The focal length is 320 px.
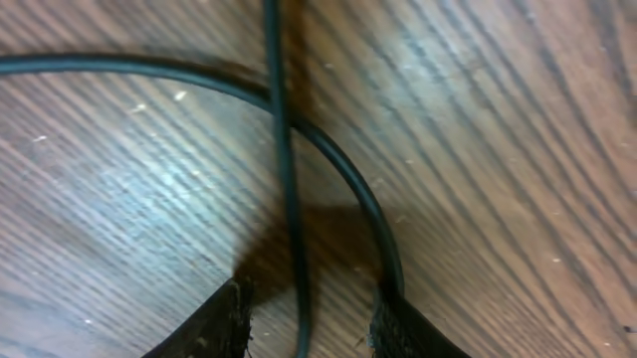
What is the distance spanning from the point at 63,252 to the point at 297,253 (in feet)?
0.224

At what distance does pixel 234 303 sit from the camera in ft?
0.243

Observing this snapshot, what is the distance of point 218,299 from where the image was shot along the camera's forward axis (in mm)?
75

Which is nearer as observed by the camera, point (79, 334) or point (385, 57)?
point (385, 57)

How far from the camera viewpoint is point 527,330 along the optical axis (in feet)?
0.335

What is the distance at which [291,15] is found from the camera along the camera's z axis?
0.233ft

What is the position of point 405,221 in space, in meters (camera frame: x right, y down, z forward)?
(0.025, 0.012, 0.089)

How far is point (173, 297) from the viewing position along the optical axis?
99mm

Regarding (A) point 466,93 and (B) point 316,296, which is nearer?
(A) point 466,93

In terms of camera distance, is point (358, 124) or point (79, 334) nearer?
point (358, 124)

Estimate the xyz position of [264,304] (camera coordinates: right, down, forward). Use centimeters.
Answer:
(-1.6, 3.9, 9.9)

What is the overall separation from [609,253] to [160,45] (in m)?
0.132

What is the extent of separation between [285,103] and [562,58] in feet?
0.214

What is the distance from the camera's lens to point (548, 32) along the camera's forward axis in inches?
2.83

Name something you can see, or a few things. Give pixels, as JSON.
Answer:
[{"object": "straight strand", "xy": [287, 179]}, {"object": "curved strand", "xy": [338, 163]}]

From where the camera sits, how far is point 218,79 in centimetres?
7.5

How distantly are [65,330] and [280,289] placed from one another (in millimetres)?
73

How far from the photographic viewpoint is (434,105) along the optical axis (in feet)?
0.255
